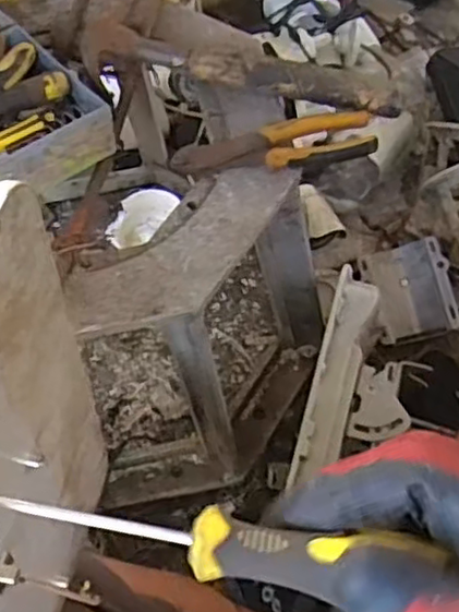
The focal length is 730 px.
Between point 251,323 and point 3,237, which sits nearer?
point 3,237

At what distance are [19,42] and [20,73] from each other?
0.04 m

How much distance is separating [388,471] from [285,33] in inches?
37.36

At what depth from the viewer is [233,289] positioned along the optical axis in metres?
0.98

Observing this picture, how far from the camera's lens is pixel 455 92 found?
969 mm

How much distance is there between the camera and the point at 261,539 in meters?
0.20

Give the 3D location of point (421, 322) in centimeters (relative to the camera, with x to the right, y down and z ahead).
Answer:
(23.7, 2.0, 91.5)

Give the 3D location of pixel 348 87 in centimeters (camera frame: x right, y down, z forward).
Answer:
(10.3, -19.0, 63.7)

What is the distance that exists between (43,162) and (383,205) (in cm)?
53.7

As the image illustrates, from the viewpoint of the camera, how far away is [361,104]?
638 millimetres

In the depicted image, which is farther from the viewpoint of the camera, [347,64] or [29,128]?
[347,64]

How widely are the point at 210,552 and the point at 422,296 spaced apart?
754mm

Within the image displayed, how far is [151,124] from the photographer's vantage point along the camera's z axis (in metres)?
0.92

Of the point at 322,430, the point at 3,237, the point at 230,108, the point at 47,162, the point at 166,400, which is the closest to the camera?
the point at 3,237

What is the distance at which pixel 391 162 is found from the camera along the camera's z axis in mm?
987

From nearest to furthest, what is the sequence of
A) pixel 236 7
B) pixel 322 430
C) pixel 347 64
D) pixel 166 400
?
pixel 322 430 < pixel 166 400 < pixel 347 64 < pixel 236 7

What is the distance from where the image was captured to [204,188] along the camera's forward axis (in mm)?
624

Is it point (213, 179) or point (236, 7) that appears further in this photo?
point (236, 7)

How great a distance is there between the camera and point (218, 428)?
0.75 m

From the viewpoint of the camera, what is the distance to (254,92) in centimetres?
65.9

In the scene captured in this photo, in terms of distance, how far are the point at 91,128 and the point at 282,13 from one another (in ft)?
1.97

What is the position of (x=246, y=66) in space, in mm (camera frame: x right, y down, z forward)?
(15, -215, 647)

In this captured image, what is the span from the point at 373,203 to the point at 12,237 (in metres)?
0.78
